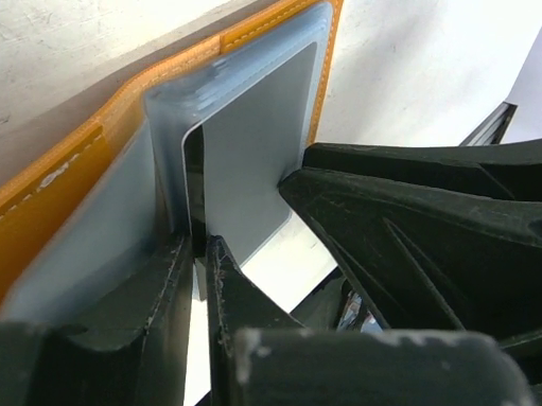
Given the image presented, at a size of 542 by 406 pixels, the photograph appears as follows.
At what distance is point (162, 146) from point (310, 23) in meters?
0.06

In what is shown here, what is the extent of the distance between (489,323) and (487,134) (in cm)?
50.9

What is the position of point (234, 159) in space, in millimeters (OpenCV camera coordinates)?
(-11, -13, 141)

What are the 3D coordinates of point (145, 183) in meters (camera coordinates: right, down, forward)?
(-0.033, -0.005, 0.118)

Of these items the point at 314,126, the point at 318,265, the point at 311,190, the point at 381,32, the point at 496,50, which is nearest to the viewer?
the point at 311,190

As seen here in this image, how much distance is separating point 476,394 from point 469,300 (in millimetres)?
134

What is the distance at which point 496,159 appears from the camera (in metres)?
0.17

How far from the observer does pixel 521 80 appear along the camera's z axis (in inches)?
24.08

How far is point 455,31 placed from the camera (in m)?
0.29

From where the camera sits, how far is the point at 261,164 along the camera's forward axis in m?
0.16

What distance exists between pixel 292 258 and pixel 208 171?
14.5 cm

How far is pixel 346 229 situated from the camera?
6.48 inches

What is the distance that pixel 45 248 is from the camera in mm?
103

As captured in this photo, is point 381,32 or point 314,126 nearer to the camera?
point 314,126

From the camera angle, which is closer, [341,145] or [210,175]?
[210,175]

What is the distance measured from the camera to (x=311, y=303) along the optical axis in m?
0.34

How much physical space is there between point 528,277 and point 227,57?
10.8 cm

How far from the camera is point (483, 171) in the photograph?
0.16 meters

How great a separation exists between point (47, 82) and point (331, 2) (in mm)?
102

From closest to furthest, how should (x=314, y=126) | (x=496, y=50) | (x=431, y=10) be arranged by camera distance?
(x=314, y=126), (x=431, y=10), (x=496, y=50)

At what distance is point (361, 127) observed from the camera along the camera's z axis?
0.812 feet

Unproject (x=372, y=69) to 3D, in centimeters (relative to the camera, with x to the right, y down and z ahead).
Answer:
(4.7, -6.3, 22.3)

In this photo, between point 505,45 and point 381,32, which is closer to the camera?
point 381,32
